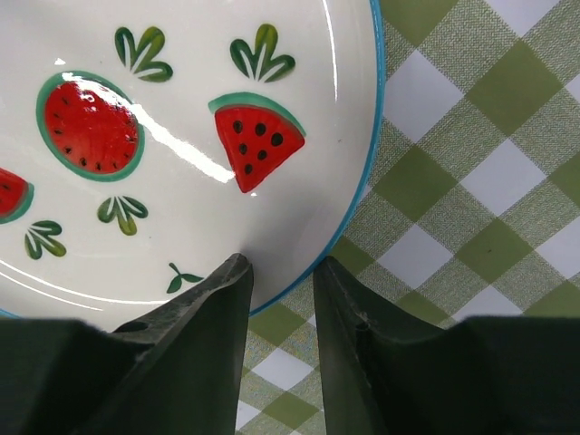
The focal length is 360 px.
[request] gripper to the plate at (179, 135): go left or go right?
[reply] It's left for the plate at (179, 135).
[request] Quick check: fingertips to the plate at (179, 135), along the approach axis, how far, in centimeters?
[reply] That'd be 2.5 cm.
